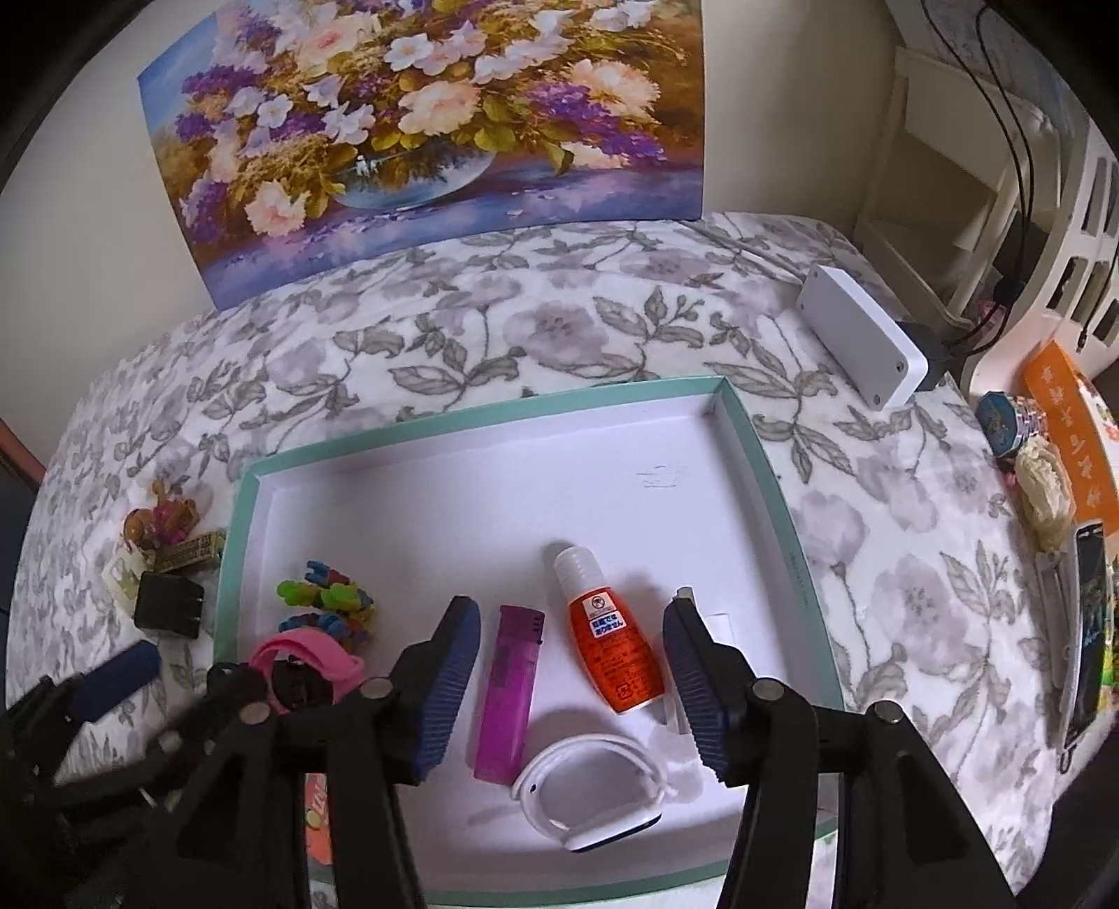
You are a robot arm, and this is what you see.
Operator: To get the tray seen at <758, 454> more centred, should the arm rotate the camera a bit right?
Robot: yes
Operator: If this photo were cut into a left photo and a right photo, which one, right or left, would the tray seen at <758, 454> mostly be missing from?
Robot: left
